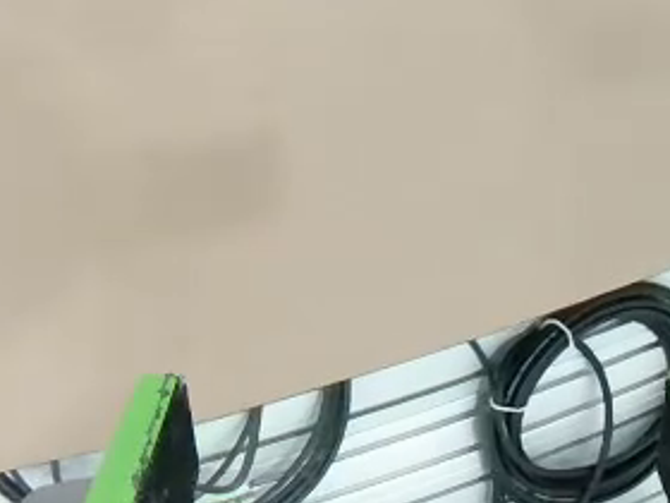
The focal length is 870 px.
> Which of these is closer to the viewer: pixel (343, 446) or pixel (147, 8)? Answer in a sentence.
Pixel (147, 8) is in front.
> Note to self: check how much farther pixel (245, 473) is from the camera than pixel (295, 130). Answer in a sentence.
That's about 0.218 m.
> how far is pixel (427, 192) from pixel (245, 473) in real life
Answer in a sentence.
I'd say 0.273 m.
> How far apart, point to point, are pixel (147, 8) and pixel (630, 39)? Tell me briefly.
approx 0.199 m
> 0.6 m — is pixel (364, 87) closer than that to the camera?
yes
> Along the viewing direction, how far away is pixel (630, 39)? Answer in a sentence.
The depth is 0.343 m.
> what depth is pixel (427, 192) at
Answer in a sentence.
Pixel (427, 192) sits about 0.346 m away.
